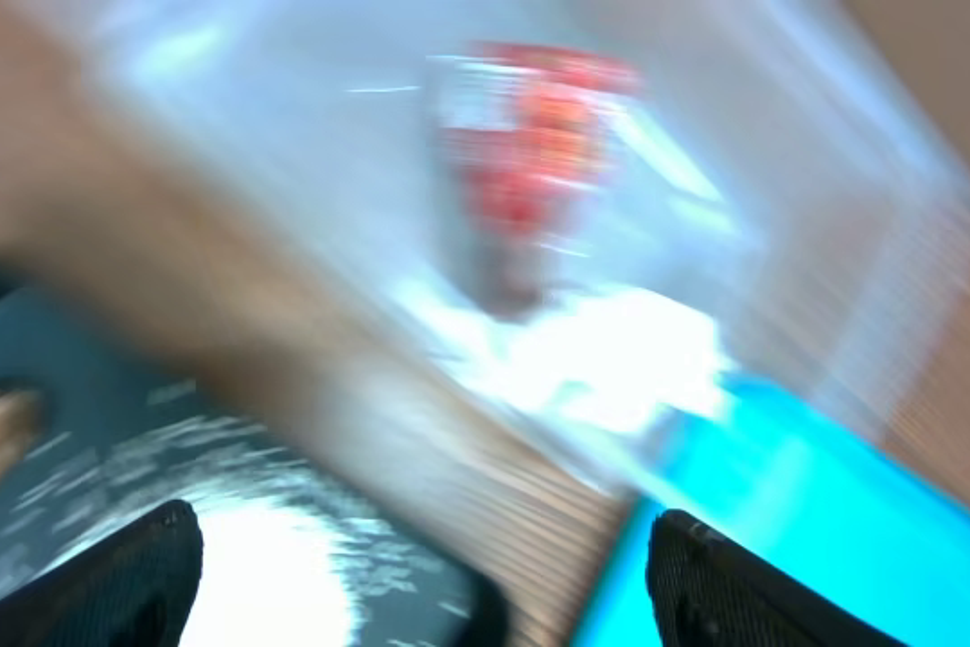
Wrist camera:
how far forward along the gripper's pointing direction is the black tray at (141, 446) relative to the finger tips
Answer:
126 millimeters
How far must the arm move sideways so the gripper is aligned with the black tray?
Answer:
Left by 120 millimeters
